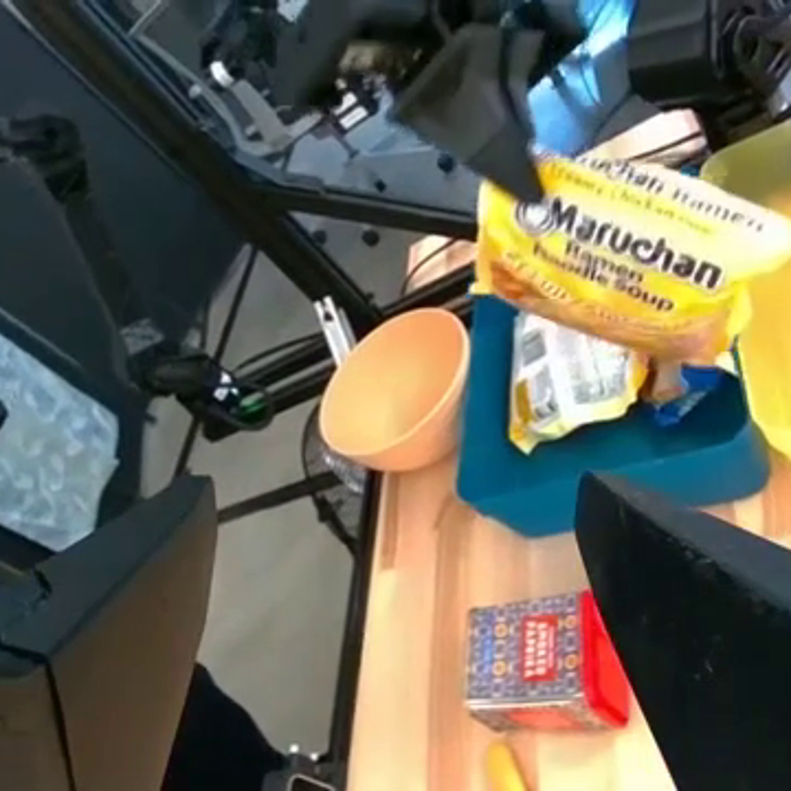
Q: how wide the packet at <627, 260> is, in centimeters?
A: 7.9 centimeters
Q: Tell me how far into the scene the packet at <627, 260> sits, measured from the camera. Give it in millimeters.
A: 311 millimeters
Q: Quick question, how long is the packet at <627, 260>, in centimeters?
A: 12.2 centimeters
